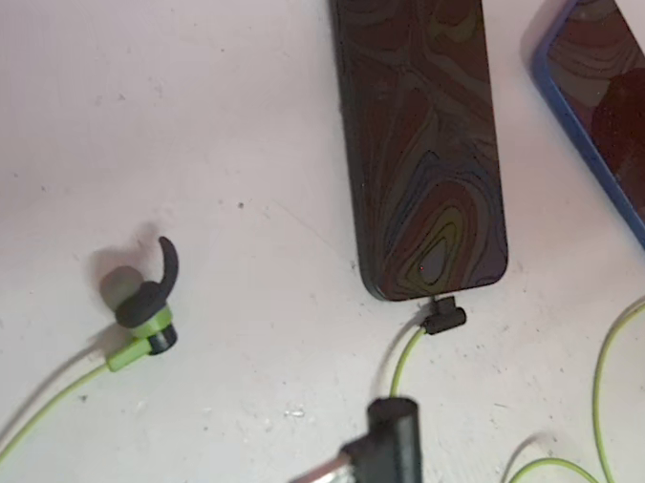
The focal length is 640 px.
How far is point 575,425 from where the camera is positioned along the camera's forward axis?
28.3 centimetres

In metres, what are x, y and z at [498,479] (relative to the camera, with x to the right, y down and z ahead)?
(0.073, 0.092, 0.256)

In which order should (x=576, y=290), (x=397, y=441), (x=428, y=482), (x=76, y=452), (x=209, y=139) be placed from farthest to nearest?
(x=576, y=290) > (x=428, y=482) > (x=209, y=139) > (x=76, y=452) > (x=397, y=441)

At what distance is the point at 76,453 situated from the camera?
18.2 cm

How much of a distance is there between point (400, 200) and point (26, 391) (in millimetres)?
134

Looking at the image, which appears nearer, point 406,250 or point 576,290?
point 406,250

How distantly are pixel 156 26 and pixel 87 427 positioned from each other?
0.370 feet

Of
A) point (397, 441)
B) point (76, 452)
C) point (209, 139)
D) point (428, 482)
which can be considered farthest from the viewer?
point (428, 482)

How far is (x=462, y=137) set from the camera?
258 millimetres

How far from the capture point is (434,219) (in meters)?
0.247

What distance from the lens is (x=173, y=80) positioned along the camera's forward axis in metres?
0.207

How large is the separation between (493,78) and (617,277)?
4.56 inches

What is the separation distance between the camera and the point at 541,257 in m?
0.283

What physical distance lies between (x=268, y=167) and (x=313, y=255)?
0.032 m

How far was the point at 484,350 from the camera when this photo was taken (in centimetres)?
26.1

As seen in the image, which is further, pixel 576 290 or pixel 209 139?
pixel 576 290

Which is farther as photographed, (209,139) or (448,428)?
(448,428)

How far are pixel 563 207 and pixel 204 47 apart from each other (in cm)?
17.8

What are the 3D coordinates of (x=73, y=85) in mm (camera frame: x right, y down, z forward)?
(-69, -41, 192)

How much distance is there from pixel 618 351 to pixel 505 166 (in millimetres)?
109

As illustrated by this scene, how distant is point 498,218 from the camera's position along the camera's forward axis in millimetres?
263

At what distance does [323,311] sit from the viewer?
225 millimetres

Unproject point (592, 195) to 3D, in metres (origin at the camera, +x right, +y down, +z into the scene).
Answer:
(0.136, -0.021, 0.307)
